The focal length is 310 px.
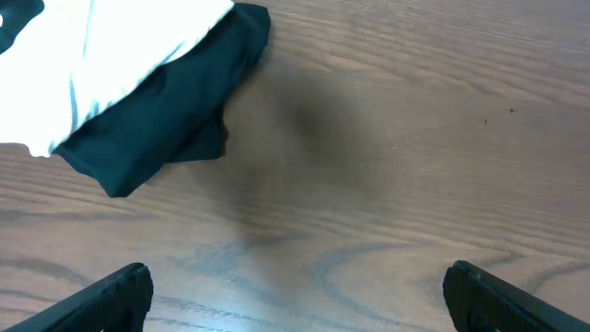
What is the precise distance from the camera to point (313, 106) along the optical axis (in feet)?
1.102

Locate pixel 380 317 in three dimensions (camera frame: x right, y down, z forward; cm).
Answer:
(7.8, 13.8, 28.2)

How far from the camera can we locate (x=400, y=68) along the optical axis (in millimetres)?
358

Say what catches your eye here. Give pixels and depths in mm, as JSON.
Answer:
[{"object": "dark garment", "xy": [173, 120], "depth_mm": 241}, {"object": "shirt", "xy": [115, 42], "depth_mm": 200}]

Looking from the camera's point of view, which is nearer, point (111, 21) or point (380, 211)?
point (111, 21)

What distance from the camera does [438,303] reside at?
28.9cm

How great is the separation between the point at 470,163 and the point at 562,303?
0.160m

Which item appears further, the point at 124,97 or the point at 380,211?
the point at 380,211

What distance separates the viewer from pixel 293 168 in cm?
31.5

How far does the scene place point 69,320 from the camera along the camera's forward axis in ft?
0.206

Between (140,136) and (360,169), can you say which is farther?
(360,169)

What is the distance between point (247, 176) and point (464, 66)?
0.931 feet

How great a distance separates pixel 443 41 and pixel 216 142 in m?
0.295

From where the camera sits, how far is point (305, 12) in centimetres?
37.0

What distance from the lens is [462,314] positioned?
86 mm

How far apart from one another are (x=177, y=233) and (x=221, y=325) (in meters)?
0.091

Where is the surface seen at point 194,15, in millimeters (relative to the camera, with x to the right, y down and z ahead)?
(-71, -106, 221)

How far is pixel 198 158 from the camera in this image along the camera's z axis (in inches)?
11.48
